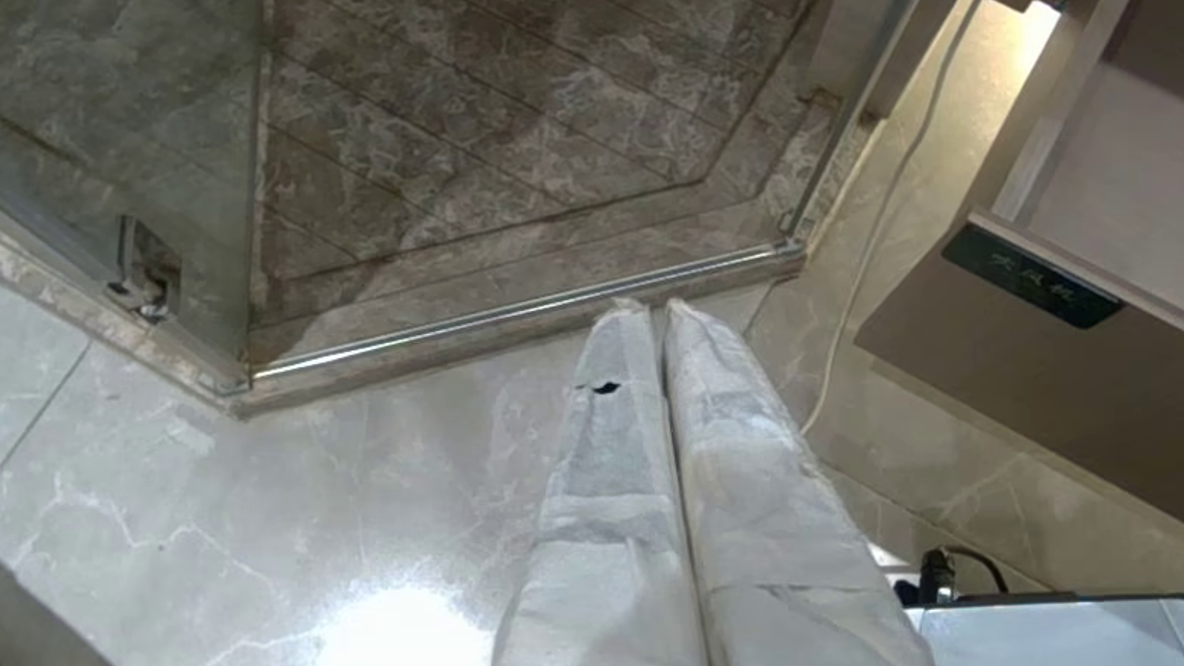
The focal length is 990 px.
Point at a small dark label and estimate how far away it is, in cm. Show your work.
Position in the image: (977, 252)
Opposite edges: (952, 238), (1106, 318)
Span in pixels = sqrt((1106 - 952)**2 + (318 - 238)**2) = 174 px
Physical span ~ 9.8 cm
Distance from the camera = focal length * physical span / span in pixels = 990 * 9.8 / 174 = 55.8 cm
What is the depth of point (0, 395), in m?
0.997
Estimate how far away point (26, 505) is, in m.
0.970
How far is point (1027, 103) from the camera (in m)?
0.732
